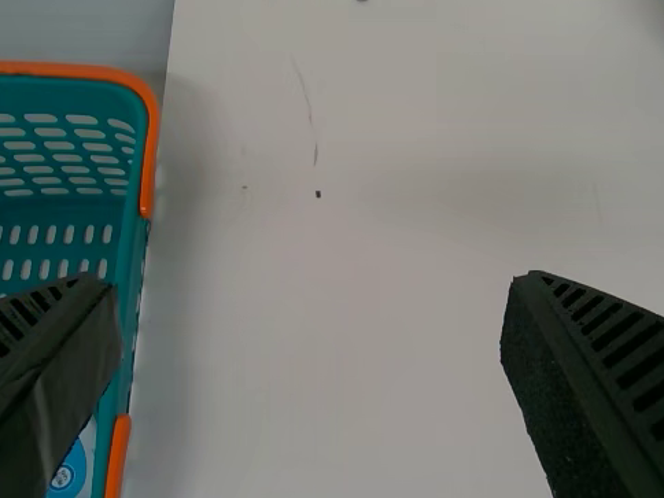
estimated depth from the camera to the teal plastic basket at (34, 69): 0.41 m.
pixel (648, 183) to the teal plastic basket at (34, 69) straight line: 0.50 m.
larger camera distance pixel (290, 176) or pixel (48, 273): Pixel (48, 273).
